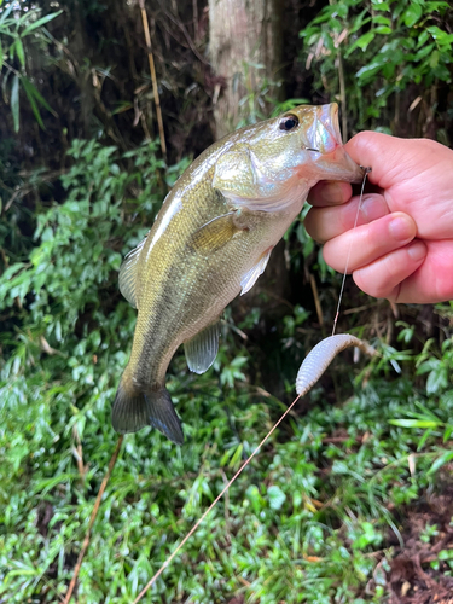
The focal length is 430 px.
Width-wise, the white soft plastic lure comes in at 1.2 cm.
